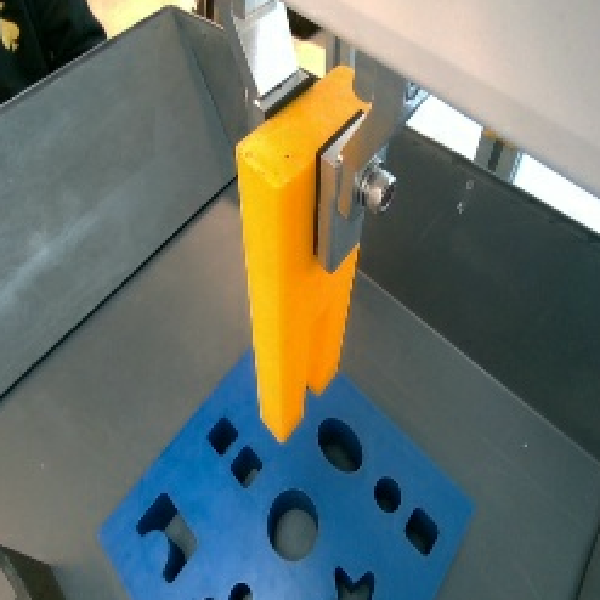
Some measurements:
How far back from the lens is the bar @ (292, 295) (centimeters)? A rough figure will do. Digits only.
15
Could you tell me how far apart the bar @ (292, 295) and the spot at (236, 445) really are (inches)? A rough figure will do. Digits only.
9
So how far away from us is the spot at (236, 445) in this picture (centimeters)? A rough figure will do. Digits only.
35
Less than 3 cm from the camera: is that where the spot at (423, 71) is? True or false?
False.
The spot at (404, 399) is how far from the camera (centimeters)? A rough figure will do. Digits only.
41
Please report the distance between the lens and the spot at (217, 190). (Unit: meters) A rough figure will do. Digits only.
0.57
